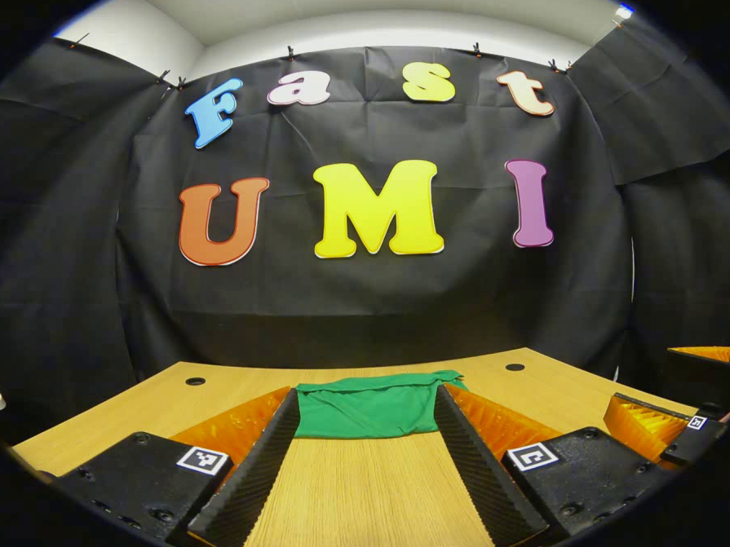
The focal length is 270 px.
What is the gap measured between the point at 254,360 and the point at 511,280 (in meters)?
0.780

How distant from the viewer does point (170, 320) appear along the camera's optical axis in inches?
24.68

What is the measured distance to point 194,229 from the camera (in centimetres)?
63.9

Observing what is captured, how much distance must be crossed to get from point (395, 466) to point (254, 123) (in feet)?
3.304

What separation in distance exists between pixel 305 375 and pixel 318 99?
0.937m

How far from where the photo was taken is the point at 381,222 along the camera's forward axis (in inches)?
26.05

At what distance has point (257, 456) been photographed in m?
0.070

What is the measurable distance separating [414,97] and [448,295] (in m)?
0.730

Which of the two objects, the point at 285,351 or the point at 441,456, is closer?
the point at 441,456

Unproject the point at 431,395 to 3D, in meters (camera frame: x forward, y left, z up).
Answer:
(0.469, -0.133, -0.284)

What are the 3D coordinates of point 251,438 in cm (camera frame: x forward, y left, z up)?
(8.2, 4.9, -7.9)

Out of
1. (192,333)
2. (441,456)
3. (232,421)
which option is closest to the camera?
(232,421)

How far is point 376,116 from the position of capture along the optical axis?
666 millimetres

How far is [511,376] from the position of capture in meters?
0.502

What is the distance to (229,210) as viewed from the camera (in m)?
0.646

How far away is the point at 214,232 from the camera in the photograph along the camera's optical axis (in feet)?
2.108

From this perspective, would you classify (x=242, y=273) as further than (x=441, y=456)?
Yes

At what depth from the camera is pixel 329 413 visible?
423 mm

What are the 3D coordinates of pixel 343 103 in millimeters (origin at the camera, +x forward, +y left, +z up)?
(662, 72, 607)

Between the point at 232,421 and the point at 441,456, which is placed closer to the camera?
the point at 232,421

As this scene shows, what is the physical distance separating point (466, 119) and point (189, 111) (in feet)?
3.304

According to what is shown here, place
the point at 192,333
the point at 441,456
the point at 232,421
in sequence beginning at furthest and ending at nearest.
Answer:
the point at 192,333, the point at 441,456, the point at 232,421

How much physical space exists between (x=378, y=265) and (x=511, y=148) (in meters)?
0.632
